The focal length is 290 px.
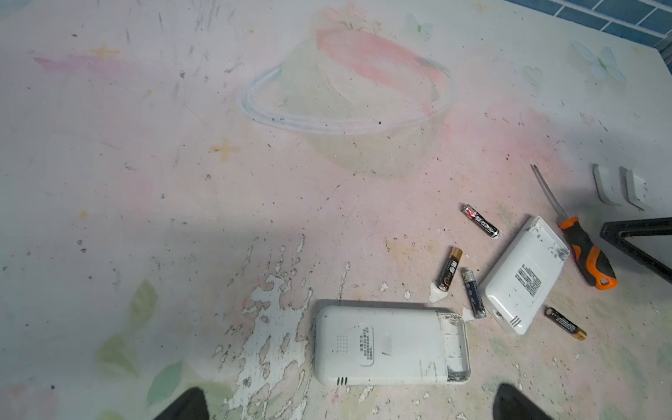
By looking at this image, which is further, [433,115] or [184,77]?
[433,115]

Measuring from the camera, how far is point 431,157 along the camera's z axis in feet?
1.094

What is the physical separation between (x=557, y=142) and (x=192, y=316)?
483 millimetres

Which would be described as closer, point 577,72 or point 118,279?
point 118,279

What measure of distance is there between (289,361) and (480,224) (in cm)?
22.9

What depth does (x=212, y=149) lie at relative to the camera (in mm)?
271

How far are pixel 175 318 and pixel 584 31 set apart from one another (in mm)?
774

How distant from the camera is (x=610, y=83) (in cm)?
50.5

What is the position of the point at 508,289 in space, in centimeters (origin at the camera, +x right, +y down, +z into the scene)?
(16.6, 7.2, 27.0)

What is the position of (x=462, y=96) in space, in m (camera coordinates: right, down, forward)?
(0.168, -0.137, 0.388)

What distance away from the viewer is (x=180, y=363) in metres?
0.203

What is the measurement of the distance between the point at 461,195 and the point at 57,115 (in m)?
0.377

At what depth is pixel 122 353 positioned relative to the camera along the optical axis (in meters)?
0.198

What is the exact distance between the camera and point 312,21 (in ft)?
1.213

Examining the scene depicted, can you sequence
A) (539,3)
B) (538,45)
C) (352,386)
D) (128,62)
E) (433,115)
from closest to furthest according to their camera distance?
(352,386), (128,62), (433,115), (538,45), (539,3)

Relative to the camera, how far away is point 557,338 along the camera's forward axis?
11.13 inches

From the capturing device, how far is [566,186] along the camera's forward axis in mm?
374

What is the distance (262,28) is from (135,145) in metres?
0.185

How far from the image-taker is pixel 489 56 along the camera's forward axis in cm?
43.8

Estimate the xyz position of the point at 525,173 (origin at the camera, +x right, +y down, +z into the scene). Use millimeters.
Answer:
(240, -41, 363)

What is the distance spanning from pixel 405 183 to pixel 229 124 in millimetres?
183

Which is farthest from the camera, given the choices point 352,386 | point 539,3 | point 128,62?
point 539,3

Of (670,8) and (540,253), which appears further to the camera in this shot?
(670,8)
